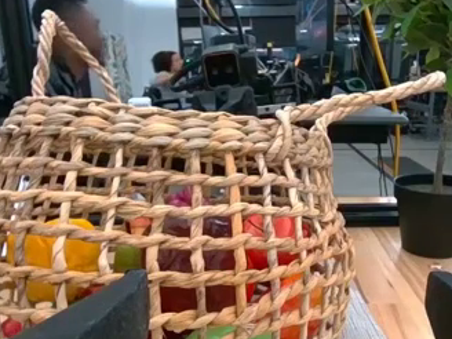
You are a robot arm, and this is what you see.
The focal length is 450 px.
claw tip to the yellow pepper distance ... 7 inches.
